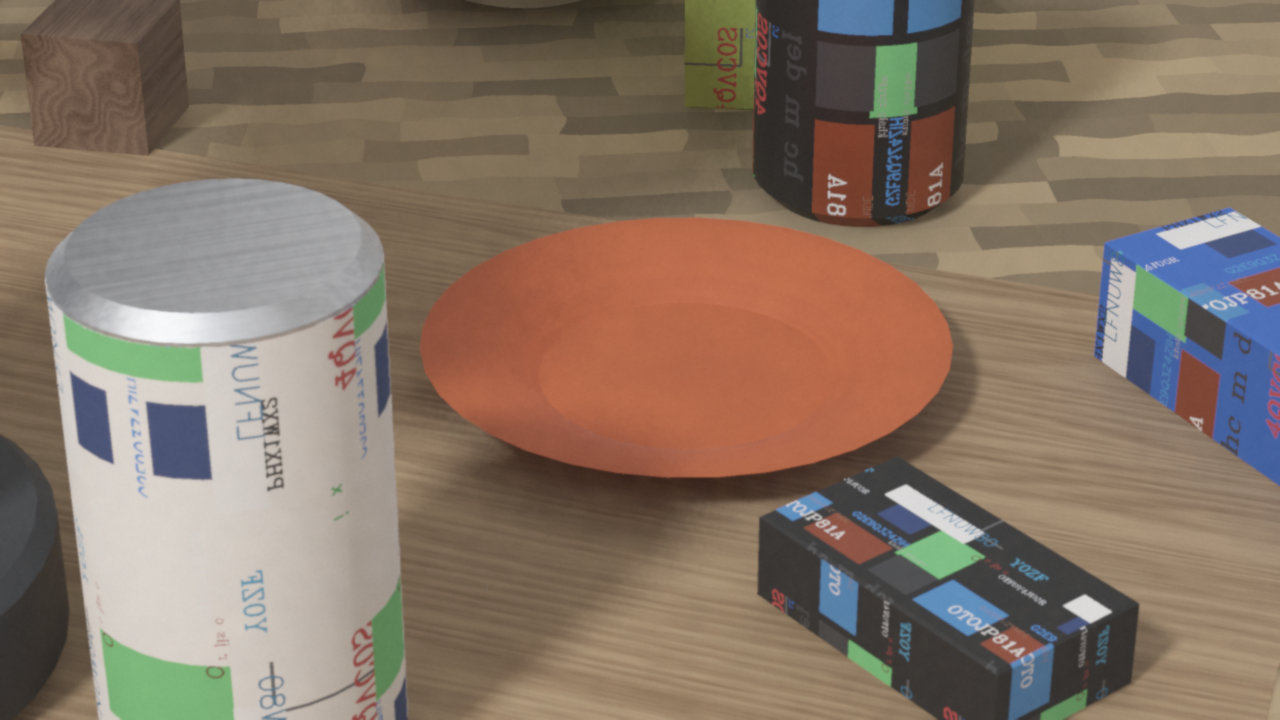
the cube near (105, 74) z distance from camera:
84.7 centimeters.
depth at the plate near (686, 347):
74.4 centimeters.
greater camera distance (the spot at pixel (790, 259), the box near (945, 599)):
The spot at pixel (790, 259).
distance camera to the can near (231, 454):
52.5 centimeters.
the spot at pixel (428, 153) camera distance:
86.1 centimeters.
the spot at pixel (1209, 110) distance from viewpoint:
88.9 centimeters.
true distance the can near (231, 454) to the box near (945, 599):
17.0 centimeters.
